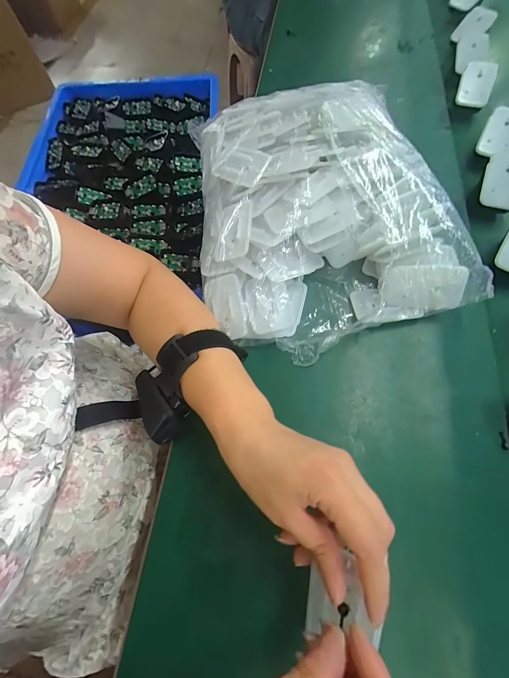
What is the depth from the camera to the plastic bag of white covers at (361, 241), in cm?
31.5
